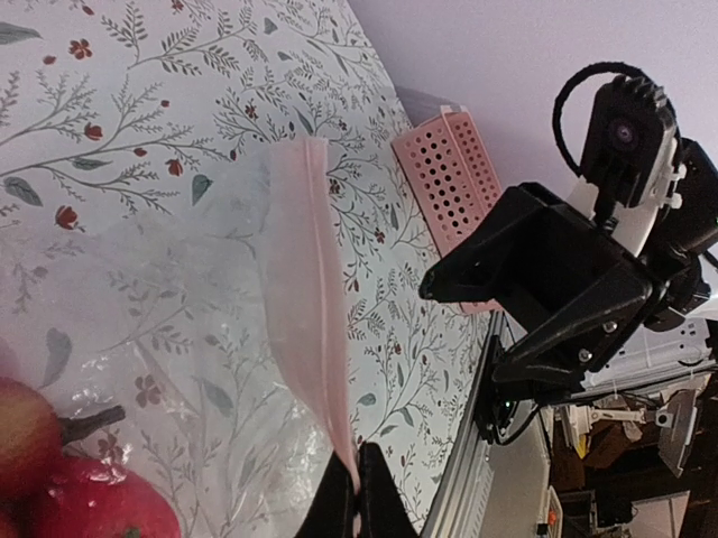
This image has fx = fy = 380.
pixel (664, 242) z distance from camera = 7.3 inches.
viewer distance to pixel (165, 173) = 8.0 inches.
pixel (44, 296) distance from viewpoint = 5.2 inches.
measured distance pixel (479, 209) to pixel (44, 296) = 17.9 inches.
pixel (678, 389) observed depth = 24.3 inches.
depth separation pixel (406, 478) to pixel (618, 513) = 75.8 inches.
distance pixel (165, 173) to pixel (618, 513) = 150.1 inches.
